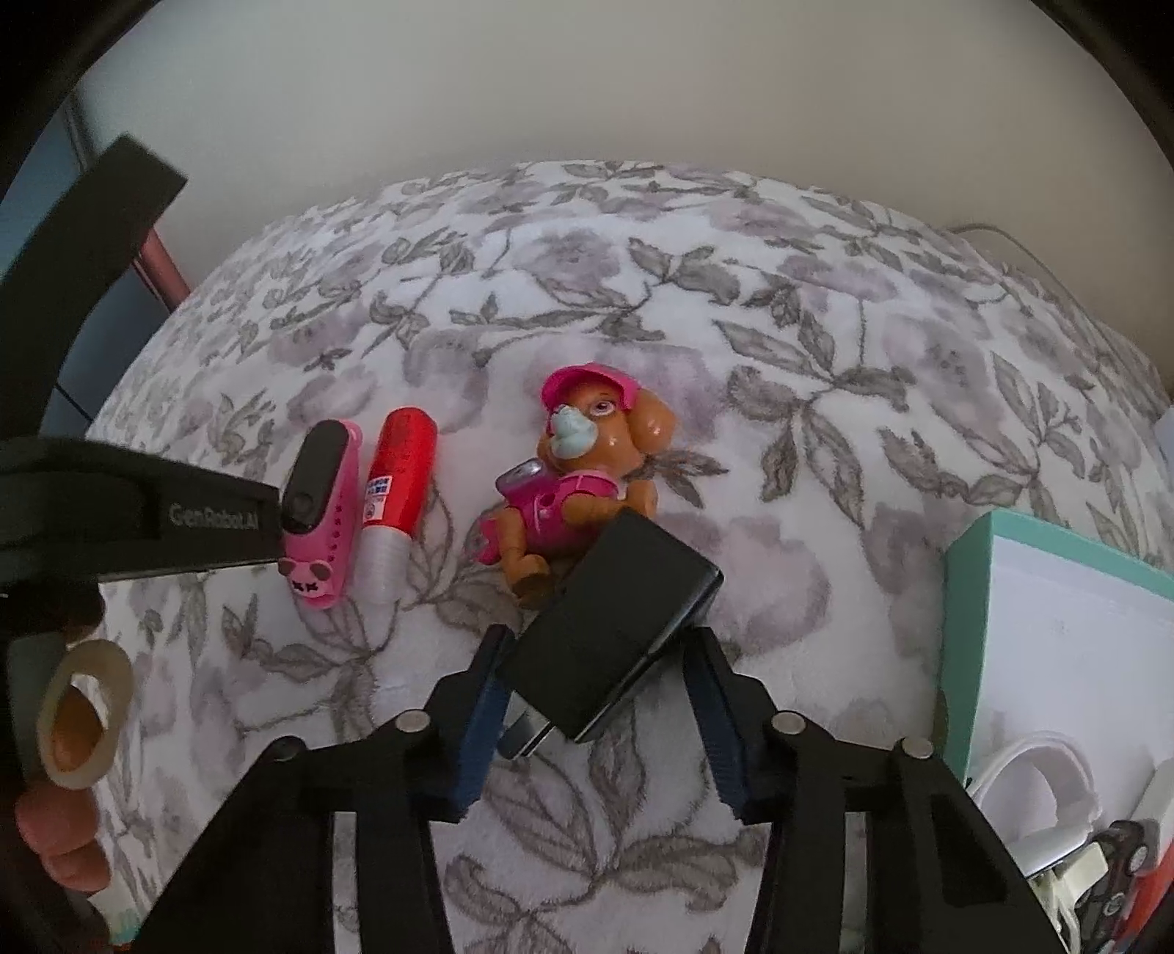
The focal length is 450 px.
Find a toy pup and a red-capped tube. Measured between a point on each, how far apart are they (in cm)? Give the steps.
Toy pup: at (605, 422), depth ≈ 13.1 cm
Red-capped tube: at (405, 452), depth ≈ 15.3 cm
Gap across the image ≈ 7.2 cm
Depth gap = 15.3 - 13.1 = 2.2 cm
Distance = √(gap across the image² + depth gap²) = √(7.2² + 2.2²) = 7.5 cm
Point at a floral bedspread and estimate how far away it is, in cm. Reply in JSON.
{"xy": [870, 385], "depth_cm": 16.0}
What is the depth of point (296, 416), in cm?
20.3
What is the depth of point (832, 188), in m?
0.268
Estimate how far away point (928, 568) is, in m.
0.123
